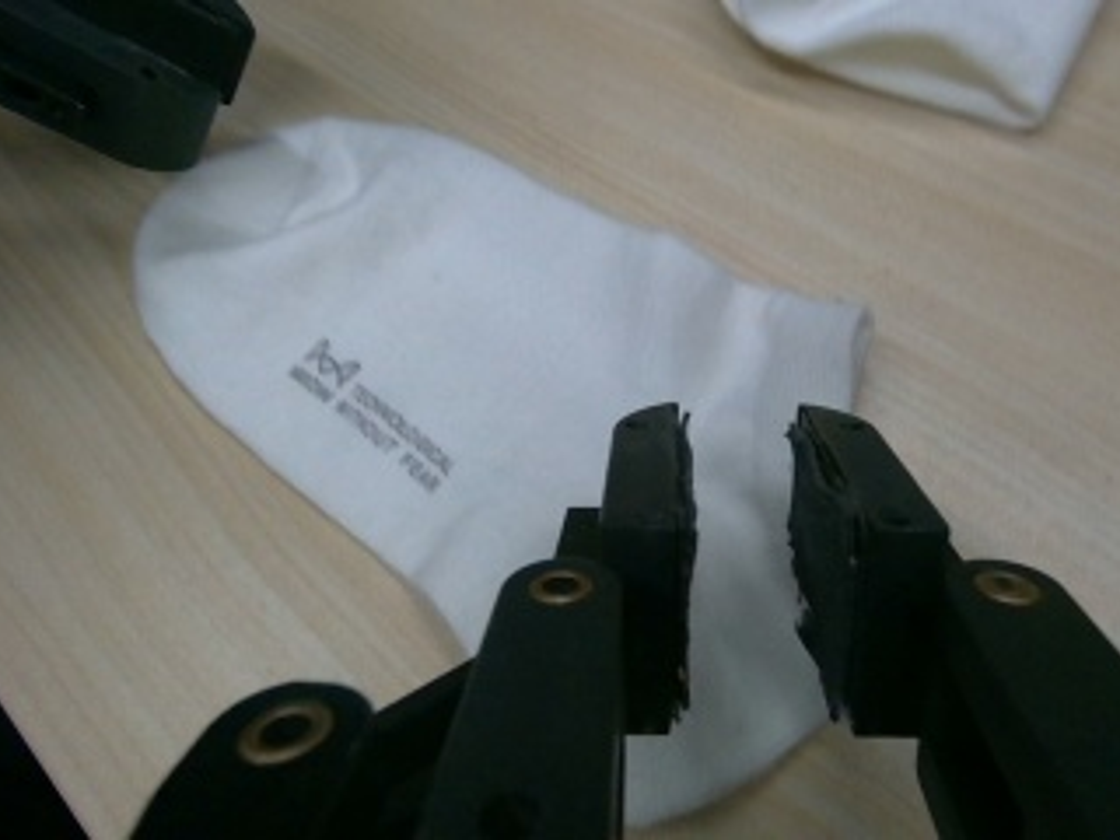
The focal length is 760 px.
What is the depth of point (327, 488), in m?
0.142
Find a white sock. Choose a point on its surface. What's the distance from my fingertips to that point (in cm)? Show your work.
Where the fingertips would meet: pixel (730, 463), depth ≈ 11.2 cm
White sock: pixel (418, 323), depth ≈ 15.3 cm
Ahead = object depth − fingertip depth = 15.3 − 11.2 = 4.1 cm
Right of the fingertips ≈ -6.0 cm
Down from the fingertips ≈ -2.6 cm
Straight-line distance = √(ahead² + right² + down²) = √(4.1² + (-6.0)² + (-2.6)²) = 7.7 cm
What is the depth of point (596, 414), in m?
0.139
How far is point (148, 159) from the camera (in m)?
0.154
